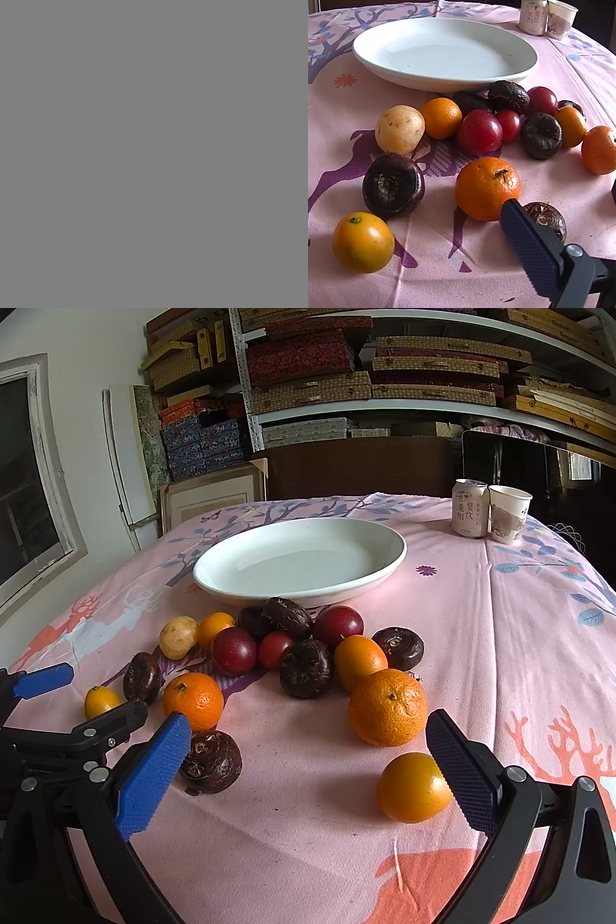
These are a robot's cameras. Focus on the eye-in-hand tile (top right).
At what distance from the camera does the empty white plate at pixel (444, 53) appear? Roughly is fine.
about 33 cm
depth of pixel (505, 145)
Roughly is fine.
about 22 cm
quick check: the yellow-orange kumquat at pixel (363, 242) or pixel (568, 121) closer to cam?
the yellow-orange kumquat at pixel (363, 242)
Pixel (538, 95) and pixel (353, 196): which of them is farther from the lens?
pixel (538, 95)
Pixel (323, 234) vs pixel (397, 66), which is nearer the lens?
pixel (323, 234)
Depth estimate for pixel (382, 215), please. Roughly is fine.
about 15 cm
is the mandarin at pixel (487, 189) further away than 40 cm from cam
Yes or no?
no
